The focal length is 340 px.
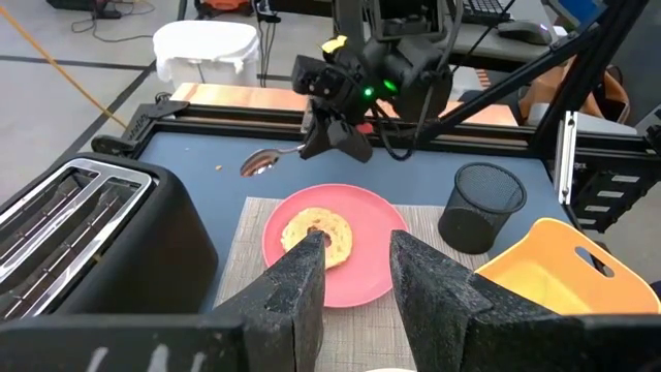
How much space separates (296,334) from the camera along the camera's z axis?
0.062 meters

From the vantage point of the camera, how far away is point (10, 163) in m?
1.783

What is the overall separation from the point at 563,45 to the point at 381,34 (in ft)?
1.123

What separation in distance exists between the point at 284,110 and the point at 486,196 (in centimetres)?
42.2

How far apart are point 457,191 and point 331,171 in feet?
0.744

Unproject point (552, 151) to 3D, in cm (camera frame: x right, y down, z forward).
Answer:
(40.2, -6.9, 60.9)

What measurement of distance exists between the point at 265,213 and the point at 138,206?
23.5 cm

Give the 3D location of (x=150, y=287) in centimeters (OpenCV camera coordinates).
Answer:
(-16.5, 8.9, 30.0)

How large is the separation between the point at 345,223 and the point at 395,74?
212 mm

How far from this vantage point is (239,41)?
143.1 centimetres

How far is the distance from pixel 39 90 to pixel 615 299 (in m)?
3.111

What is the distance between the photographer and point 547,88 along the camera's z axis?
45.78 inches

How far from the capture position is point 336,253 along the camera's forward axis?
445mm

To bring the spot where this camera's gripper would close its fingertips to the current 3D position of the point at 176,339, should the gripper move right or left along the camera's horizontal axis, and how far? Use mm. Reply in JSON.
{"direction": "left", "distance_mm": 27}

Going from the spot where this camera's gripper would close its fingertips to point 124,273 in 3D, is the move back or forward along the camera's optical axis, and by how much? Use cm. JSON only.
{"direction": "forward", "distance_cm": 15.7}

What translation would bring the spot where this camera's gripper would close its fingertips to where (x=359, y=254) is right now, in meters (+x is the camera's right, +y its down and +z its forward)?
(0.027, 0.072, 0.354)

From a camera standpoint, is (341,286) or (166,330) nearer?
(166,330)

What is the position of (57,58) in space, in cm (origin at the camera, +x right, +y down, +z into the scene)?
(-212.0, -100.1, 253.9)

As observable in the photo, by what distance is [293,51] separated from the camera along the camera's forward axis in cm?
262.8

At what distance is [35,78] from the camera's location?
2.381 metres

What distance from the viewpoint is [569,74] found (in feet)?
1.743

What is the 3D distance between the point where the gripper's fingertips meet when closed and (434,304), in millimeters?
38

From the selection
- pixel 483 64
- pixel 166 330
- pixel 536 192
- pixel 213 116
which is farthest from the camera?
pixel 483 64

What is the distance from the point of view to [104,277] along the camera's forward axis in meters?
0.254

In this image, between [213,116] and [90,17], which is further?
[90,17]

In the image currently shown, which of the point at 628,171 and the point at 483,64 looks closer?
the point at 628,171

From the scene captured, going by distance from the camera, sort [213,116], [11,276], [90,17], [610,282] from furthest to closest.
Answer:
[90,17], [213,116], [610,282], [11,276]
